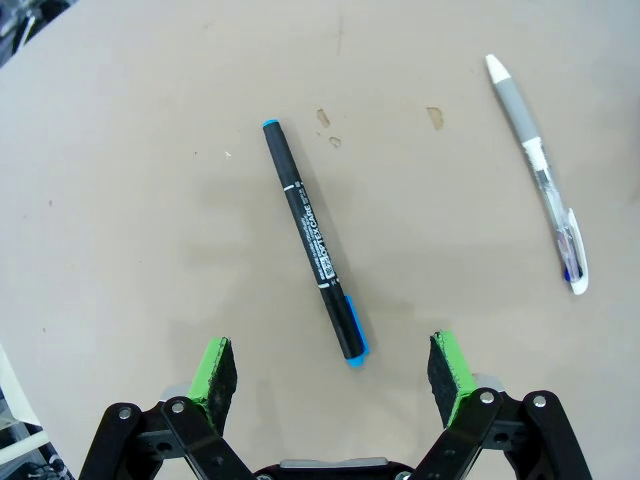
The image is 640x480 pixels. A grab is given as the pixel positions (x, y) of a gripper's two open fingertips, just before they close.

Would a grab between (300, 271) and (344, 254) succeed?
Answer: Yes

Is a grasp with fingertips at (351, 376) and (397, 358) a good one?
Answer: No

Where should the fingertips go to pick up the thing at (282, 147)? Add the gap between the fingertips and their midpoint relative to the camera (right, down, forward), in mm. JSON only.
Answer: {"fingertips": [[285, 255], [344, 233]], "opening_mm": 33, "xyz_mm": [-2, 0, 184]}

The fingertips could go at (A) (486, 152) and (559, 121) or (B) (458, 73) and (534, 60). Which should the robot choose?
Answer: A

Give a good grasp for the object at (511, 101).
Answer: [[509, 147], [544, 133]]

